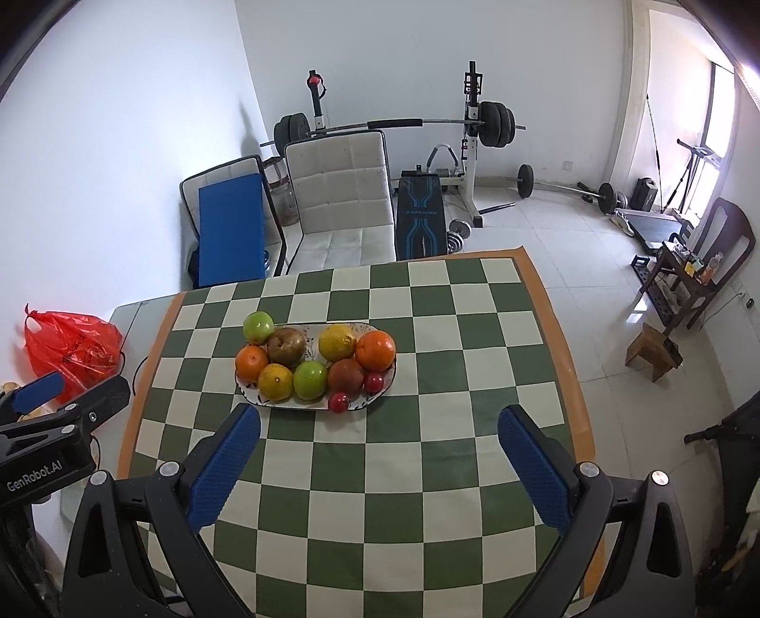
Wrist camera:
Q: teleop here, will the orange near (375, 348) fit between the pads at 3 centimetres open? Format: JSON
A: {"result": false}
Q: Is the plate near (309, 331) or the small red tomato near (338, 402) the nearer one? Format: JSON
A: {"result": "small red tomato"}
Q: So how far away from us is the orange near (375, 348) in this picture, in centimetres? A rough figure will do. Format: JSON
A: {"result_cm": 43}
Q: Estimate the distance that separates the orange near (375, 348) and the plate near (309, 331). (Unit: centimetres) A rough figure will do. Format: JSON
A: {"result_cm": 15}
